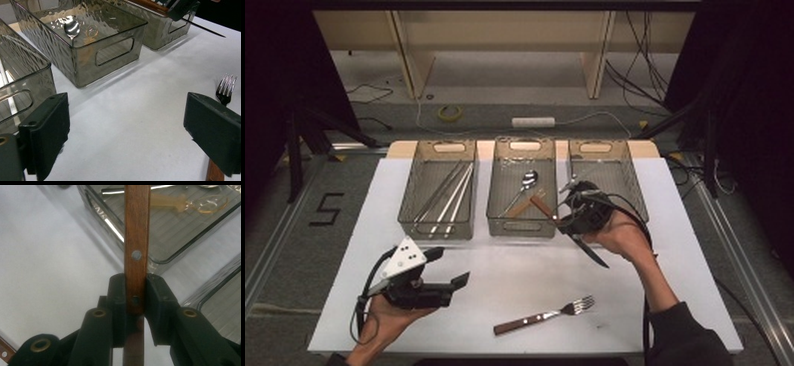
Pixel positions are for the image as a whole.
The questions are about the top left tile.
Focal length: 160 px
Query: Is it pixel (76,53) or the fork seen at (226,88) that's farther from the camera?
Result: The fork seen at (226,88) is farther.
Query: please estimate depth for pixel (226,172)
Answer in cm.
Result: Somewhere near 7.1cm.
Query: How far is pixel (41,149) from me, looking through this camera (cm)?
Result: Approximately 6.3cm.
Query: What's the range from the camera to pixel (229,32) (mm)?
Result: Somewhere near 477mm.
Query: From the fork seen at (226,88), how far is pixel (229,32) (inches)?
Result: ~10.6in
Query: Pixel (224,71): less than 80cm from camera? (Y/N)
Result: Y
